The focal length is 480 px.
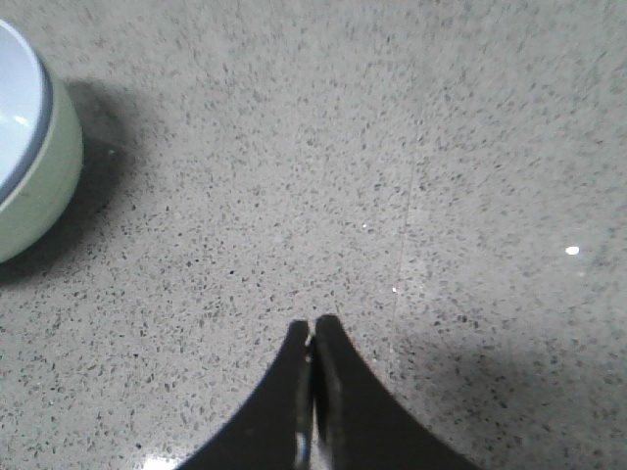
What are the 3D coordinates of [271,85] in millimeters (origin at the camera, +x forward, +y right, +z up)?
(277, -22, 79)

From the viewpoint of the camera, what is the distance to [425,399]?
19.6cm

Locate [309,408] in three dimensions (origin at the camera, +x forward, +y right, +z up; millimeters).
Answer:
(80, 0, -31)

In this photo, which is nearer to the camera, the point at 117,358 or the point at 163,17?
the point at 117,358

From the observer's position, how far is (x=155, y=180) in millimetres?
265

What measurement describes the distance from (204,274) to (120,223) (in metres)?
0.059

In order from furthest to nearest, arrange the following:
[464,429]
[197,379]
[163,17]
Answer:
[163,17], [197,379], [464,429]

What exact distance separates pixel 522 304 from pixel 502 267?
0.017 meters

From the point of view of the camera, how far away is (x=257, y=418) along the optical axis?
0.240 ft

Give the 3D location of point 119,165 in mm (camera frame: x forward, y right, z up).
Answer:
(274, -108, 33)

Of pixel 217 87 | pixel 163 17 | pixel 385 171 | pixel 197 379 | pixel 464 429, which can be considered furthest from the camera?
pixel 163 17

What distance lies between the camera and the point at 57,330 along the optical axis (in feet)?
0.787

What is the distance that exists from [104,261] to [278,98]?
5.05 inches

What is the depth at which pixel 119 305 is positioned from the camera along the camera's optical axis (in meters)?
0.239

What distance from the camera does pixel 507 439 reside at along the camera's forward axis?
185 millimetres

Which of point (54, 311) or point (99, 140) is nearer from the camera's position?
point (54, 311)

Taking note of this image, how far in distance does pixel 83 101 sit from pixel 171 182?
91 millimetres

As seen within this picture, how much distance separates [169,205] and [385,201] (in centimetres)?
11.4

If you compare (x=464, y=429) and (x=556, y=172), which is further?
(x=556, y=172)

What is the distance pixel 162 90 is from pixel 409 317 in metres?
0.196

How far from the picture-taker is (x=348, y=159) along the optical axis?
248mm

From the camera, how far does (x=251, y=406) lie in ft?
0.253

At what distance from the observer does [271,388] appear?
0.270 feet
